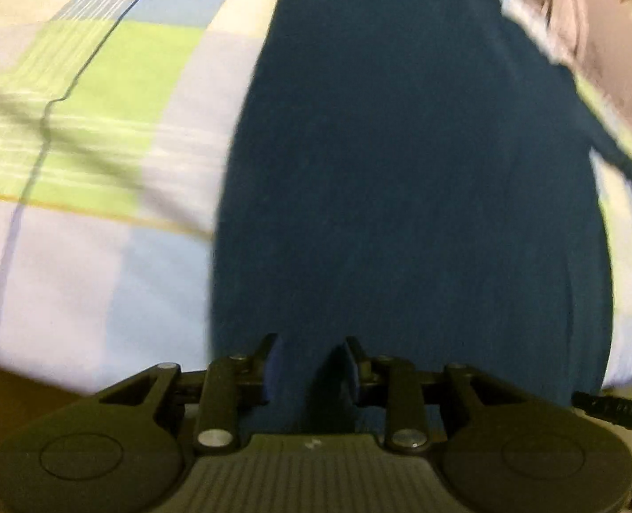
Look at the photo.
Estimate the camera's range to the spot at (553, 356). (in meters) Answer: About 0.233 m.
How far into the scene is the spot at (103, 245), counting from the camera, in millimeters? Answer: 148 mm.
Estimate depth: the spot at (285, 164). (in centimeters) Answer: 18.4 cm, roughly.
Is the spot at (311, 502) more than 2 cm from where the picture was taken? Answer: yep
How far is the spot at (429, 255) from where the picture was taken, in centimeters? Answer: It's about 20.1 cm away.
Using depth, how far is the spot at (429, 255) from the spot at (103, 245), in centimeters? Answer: About 19.0 cm apart.
